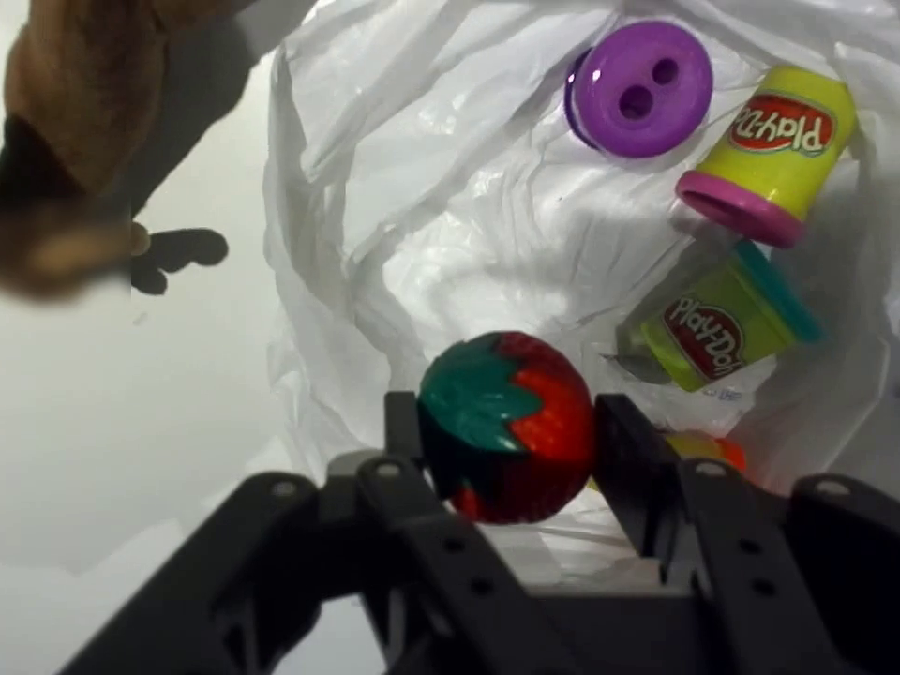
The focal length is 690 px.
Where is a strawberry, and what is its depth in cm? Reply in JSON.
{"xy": [508, 426], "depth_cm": 14.7}
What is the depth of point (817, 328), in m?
0.274
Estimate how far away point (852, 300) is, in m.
0.291
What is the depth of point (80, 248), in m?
0.272
